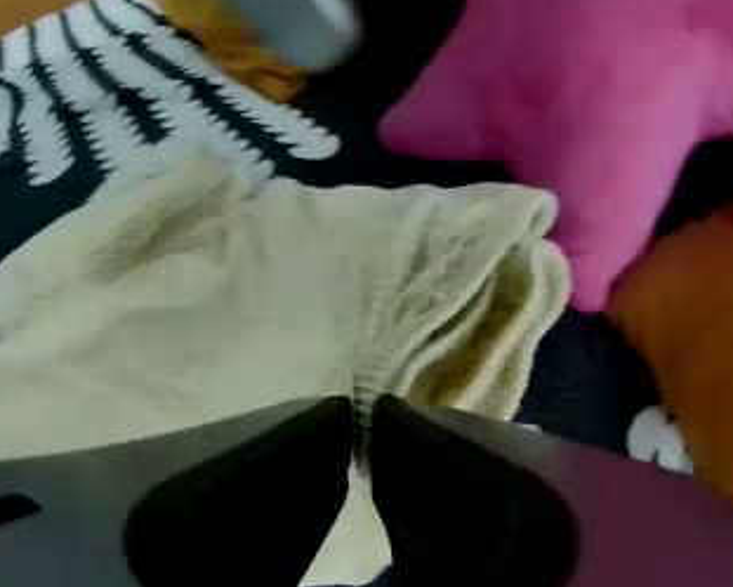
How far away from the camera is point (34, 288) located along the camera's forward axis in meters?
0.174

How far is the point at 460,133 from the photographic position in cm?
23.7

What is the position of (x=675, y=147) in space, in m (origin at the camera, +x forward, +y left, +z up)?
(0.157, -0.179, 0.075)

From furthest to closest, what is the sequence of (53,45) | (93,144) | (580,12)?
(53,45) > (93,144) > (580,12)

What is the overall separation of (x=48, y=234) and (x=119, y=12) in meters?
0.496

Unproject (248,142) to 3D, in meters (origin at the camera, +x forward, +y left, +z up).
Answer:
(0.271, 0.099, 0.123)

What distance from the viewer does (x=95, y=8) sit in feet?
1.335

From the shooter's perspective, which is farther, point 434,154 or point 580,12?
point 434,154

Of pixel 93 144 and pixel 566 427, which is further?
pixel 93 144

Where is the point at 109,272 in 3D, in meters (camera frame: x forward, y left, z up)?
(0.189, 0.154, 0.007)

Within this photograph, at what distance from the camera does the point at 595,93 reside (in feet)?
0.503

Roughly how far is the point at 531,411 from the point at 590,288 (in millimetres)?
87

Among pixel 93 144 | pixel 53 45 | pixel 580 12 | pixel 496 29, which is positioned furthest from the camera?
pixel 53 45

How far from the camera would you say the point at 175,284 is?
18.5cm

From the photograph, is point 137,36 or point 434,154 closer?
point 434,154

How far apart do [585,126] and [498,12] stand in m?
0.089

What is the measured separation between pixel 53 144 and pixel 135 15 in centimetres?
32.6

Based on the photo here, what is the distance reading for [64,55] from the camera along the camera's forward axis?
1.052 ft

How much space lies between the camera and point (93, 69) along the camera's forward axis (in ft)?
0.998

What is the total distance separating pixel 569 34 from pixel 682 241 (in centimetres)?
14.1

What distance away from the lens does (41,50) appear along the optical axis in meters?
0.329

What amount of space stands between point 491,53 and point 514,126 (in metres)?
0.048

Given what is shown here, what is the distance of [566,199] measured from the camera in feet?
0.631
